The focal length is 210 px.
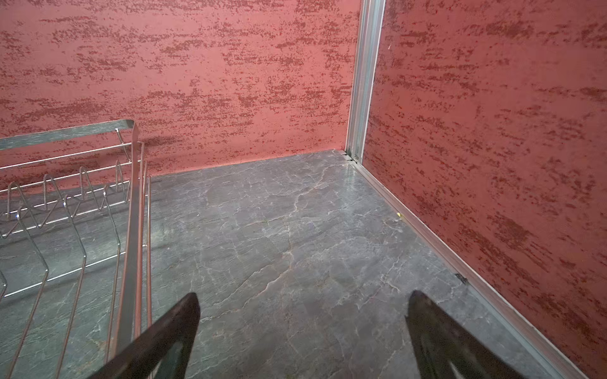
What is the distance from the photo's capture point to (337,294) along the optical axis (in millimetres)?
223

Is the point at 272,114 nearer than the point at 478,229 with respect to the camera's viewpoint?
No

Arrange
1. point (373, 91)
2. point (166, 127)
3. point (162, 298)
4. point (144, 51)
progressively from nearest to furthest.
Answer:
1. point (162, 298)
2. point (144, 51)
3. point (166, 127)
4. point (373, 91)

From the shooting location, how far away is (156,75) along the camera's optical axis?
365mm

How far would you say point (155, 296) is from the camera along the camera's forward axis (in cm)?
22.4

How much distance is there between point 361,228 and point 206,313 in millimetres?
209

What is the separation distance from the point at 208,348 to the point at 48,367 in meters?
0.13

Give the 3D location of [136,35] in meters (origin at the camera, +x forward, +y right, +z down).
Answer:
(0.332, -0.256, -0.218)

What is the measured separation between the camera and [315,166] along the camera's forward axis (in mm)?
440

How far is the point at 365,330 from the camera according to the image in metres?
0.20

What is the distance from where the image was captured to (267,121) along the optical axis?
461 mm

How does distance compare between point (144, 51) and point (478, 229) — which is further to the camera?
point (144, 51)

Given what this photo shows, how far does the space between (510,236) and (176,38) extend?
1.771ft

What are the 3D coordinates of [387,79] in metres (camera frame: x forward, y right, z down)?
(0.413, 0.170, -0.190)

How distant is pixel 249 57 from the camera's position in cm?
39.3

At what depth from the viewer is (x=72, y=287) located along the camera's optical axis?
23.3 centimetres

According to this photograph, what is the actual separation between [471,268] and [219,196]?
0.40 m

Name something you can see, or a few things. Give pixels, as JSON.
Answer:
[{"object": "dish rack", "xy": [131, 230]}]
